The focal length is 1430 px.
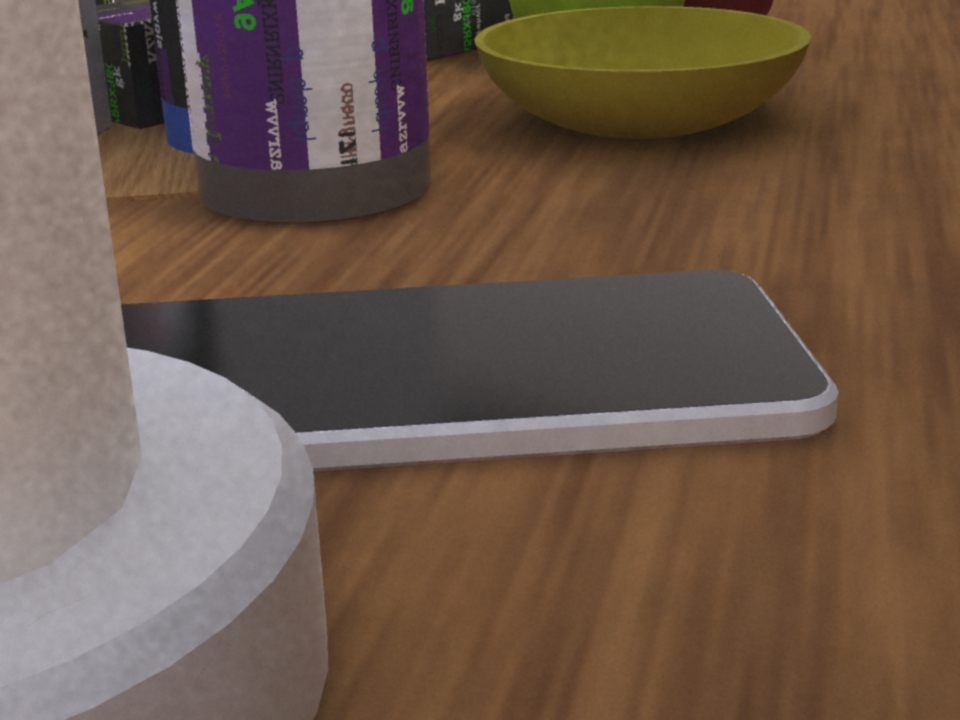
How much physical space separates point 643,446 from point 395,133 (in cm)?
16.3

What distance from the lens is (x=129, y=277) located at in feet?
1.20

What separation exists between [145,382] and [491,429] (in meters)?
0.07

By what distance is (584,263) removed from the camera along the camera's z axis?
14.35 inches

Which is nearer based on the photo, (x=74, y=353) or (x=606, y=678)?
(x=74, y=353)

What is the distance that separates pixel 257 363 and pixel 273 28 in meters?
0.12

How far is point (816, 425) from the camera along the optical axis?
0.27 metres

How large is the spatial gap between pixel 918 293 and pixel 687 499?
11.7 cm

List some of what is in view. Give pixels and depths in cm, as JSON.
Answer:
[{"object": "phone", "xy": [507, 366], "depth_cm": 28.6}]

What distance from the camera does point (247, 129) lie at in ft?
1.27

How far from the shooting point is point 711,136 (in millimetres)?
474

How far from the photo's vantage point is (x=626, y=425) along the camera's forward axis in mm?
265

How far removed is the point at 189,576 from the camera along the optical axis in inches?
6.59

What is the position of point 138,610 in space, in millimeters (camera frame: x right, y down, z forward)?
(-39, 28, 161)

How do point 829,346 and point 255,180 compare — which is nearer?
point 829,346

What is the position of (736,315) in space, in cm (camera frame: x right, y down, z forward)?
(5.5, -1.0, 30.7)

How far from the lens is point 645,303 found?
1.035 feet

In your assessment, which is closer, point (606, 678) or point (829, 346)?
point (606, 678)
